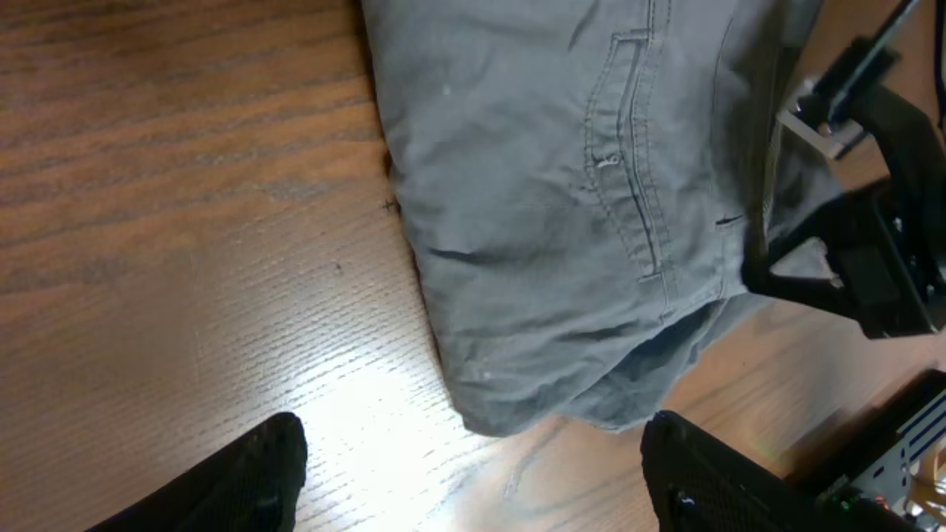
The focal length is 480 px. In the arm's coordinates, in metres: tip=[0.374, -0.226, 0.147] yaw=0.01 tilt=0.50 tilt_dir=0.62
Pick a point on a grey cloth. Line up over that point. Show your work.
Grey cloth: pixel (589, 154)
Going straight down, the gripper lands at: (345, 284)
Offset right in the picture ~ 0.133 m
Offset up in the picture ~ 0.066 m
Picture right, in the arm's axes = (cos(yaw), sin(yaw)) = (cos(0.01), sin(0.01)) = (1.000, 0.010)
Picture up, in the arm's axes = (-sin(yaw), cos(yaw)) = (-0.010, 1.000)
Move = offset right * picture right + offset up * picture up = 0.133 * (1.000, 0.010) + 0.066 * (-0.010, 1.000) = (0.132, 0.067) m
New position = tip + move = (0.374, -0.226) + (0.132, 0.067) = (0.506, -0.159) m
Distance to move = sqrt(0.132**2 + 0.067**2) = 0.148 m
Already lined up (within 0.02 m)? 0.148 >= 0.02, so no
